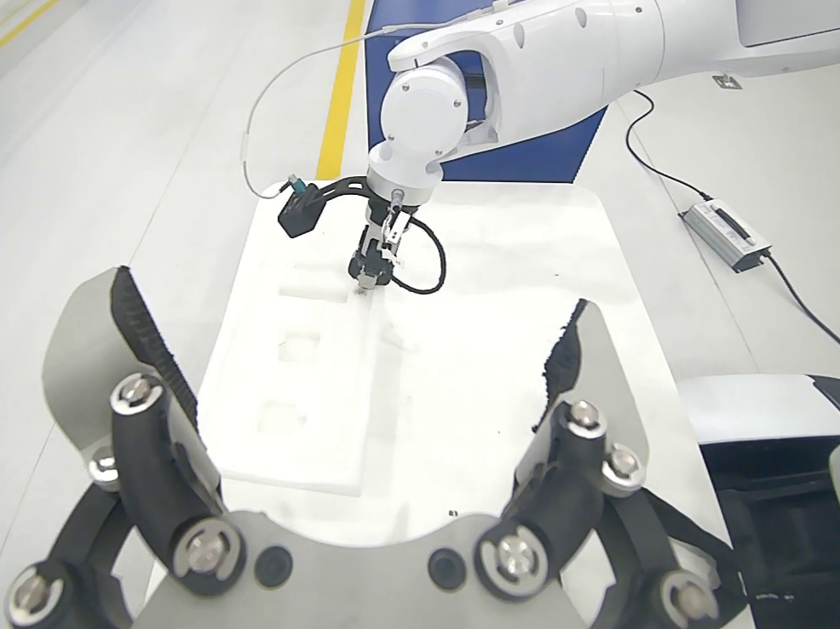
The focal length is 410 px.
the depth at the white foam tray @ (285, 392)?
~19.0 in

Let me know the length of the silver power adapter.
~11.1 in

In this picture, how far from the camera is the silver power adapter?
~50.9 in

